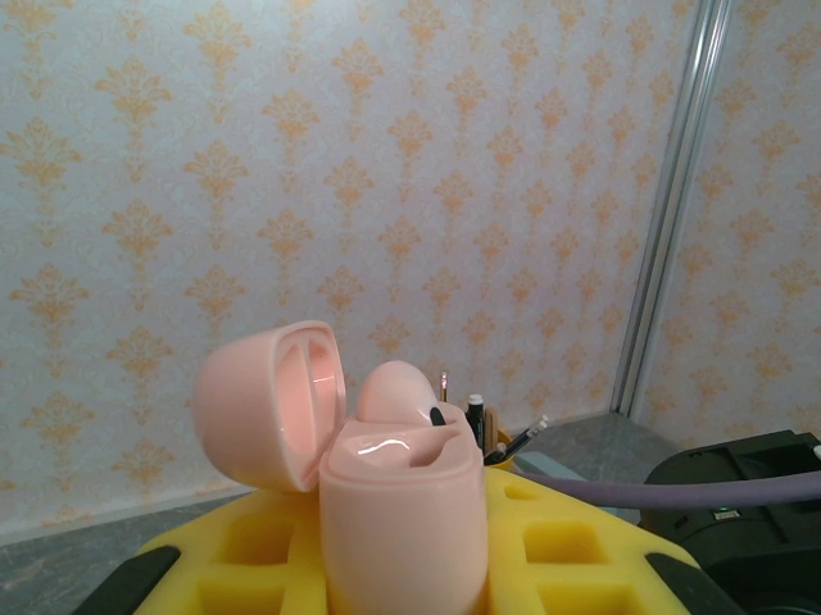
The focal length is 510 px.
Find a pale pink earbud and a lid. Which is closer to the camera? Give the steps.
Pale pink earbud: pixel (398, 393), depth ≈ 7.9 cm
Lid: pixel (270, 391), depth ≈ 5.6 cm
Depths: 5.6 < 7.9
Closer to the camera: lid
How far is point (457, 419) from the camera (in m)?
0.081
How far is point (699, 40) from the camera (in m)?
0.764
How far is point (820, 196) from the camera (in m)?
0.664
